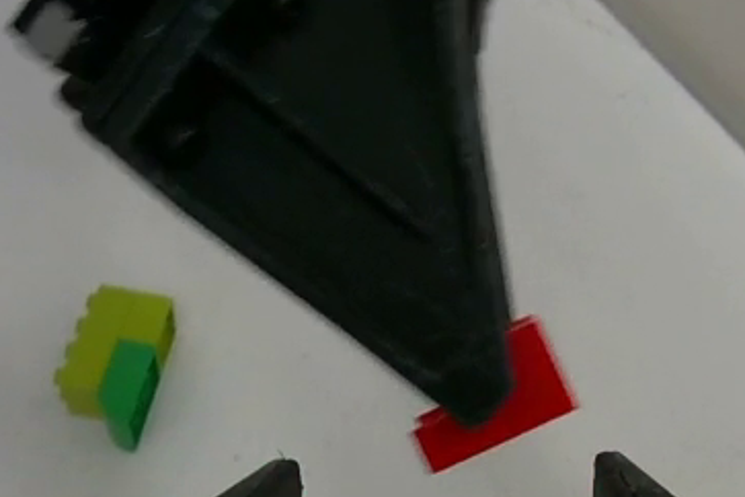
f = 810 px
To grasp the green brick located at x=128, y=389, the gripper must open about 2.6 cm.
The maximum extent of the green brick located at x=128, y=389 is roughly 4.9 cm.
Going straight from the small red lego located at x=542, y=399 to the green brick located at x=128, y=389 covers 30.2 cm.
When the small red lego located at x=542, y=399 and the green brick located at x=128, y=389 are compared by distance to the camera, the closer is the small red lego.
